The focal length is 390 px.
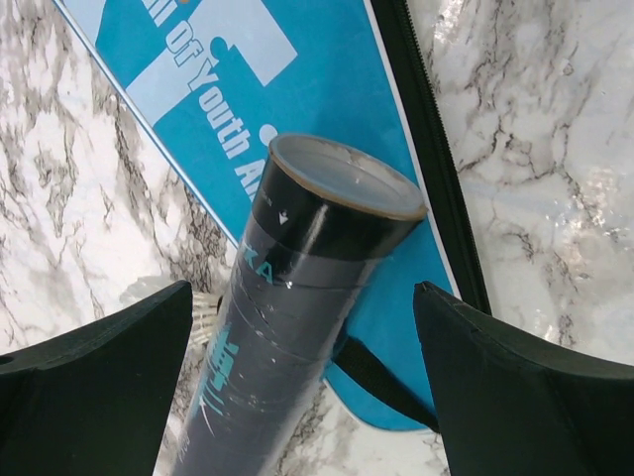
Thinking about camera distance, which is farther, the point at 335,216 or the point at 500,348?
the point at 335,216

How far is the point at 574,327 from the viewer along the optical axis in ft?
0.68

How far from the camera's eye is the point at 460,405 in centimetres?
10.3

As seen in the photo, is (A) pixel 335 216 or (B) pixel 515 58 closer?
(A) pixel 335 216

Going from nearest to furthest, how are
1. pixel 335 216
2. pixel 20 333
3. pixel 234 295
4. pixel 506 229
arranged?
1. pixel 335 216
2. pixel 234 295
3. pixel 506 229
4. pixel 20 333

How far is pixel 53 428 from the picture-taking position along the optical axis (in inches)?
2.84

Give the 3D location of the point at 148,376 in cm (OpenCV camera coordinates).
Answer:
(-4.9, 3.8, 11.1)

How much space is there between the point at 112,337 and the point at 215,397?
0.385 feet

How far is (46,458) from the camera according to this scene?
0.07 m

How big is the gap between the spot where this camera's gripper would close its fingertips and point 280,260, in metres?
0.01

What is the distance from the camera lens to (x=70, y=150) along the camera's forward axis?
0.29 m

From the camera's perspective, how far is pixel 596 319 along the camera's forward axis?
0.659 ft

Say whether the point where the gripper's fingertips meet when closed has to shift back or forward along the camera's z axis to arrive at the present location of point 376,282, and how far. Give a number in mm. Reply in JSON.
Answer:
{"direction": "forward", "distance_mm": 68}

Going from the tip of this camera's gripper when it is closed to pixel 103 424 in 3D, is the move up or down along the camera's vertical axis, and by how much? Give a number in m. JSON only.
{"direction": "down", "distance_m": 0.023}

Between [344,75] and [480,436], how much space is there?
16.2cm

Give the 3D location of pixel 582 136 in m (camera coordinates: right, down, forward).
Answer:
(0.123, -0.049, 0.179)

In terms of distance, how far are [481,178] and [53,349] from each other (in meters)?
0.19

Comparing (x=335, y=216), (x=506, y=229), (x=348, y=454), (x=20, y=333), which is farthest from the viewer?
(x=20, y=333)

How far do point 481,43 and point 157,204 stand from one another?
224 mm

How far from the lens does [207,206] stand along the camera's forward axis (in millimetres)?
239

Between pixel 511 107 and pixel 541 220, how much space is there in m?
0.06

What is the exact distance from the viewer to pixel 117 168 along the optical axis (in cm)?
27.7

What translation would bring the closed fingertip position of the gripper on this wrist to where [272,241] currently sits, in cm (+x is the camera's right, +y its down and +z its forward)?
(-1.2, -1.9, 0.0)

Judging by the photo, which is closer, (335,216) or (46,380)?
(46,380)

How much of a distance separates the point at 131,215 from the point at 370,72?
0.669ft

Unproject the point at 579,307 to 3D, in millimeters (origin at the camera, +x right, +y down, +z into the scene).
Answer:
(137, 34, 202)

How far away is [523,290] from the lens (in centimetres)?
20.9
